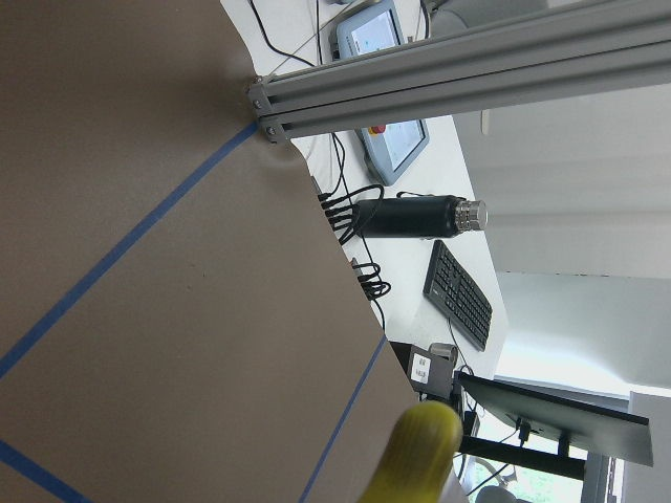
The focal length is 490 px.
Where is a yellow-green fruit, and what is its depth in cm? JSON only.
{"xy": [411, 474], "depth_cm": 15.8}
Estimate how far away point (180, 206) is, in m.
0.452
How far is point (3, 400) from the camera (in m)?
0.336
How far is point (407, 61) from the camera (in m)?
0.409
